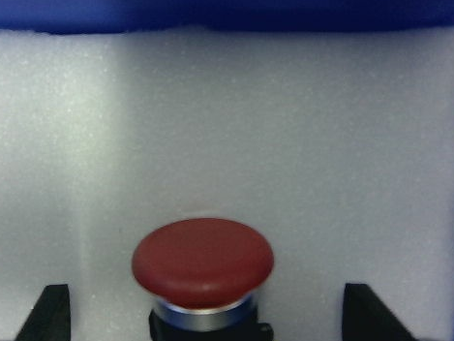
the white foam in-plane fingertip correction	0.046 m left, 0.056 m up
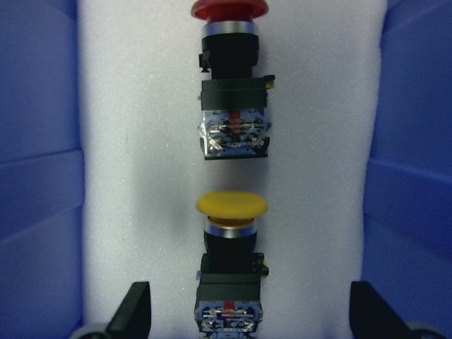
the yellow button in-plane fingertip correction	0.015 m left, 0.038 m up
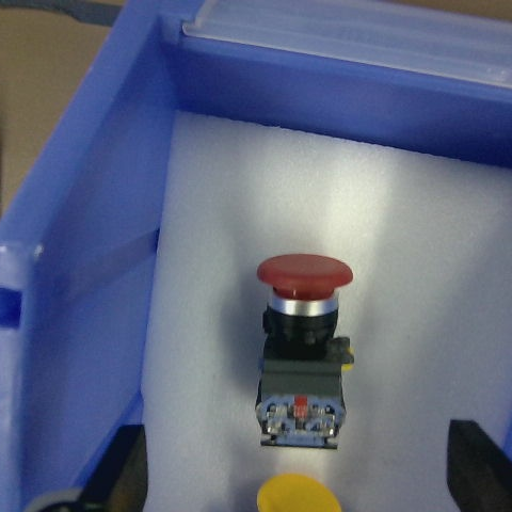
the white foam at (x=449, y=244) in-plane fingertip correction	0.071 m right, 0.056 m up
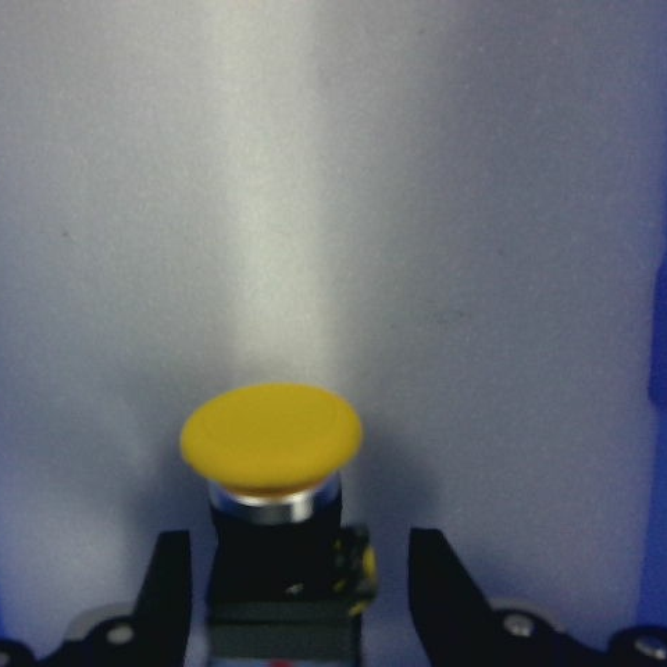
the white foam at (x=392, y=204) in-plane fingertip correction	0.021 m right, 0.088 m up
